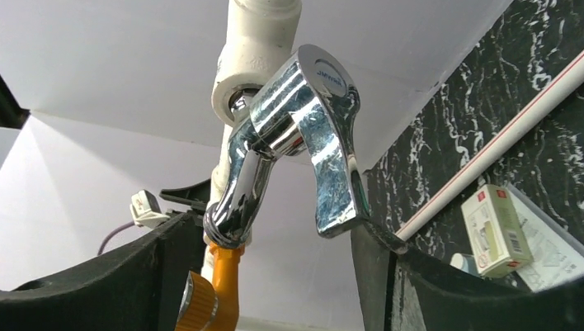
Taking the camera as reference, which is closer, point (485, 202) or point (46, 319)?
point (46, 319)

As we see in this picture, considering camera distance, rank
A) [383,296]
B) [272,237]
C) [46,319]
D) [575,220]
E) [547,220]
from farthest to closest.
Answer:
[272,237] > [547,220] > [575,220] > [383,296] > [46,319]

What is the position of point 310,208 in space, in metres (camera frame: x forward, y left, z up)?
(1.000, -0.052, -0.121)

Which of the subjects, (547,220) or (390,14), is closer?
(547,220)

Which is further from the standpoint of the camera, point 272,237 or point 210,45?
point 272,237

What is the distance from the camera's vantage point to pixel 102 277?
8.0 centimetres

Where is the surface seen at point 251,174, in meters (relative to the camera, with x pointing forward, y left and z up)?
(0.220, 0.025, -0.006)

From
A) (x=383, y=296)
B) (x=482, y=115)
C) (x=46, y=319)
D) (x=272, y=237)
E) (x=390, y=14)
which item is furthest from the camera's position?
(x=272, y=237)

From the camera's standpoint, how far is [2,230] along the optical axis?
2.632 ft

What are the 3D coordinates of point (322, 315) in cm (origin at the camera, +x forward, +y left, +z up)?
(85.4, -7.5, -36.5)

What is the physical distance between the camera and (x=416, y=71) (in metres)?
0.73

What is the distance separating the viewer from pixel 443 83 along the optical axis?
2.398 feet

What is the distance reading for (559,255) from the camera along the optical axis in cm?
39.6

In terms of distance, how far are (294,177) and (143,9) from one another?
568mm

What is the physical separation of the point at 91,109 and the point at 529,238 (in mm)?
989

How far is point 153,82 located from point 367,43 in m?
0.49

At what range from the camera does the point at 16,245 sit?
793 mm

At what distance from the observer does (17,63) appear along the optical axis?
810mm

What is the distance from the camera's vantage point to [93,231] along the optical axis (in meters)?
0.84

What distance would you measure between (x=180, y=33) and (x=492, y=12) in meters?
0.56

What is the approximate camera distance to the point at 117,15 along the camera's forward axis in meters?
0.69

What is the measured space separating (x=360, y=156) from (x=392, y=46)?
1.216 ft

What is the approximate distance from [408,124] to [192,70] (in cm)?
50.6
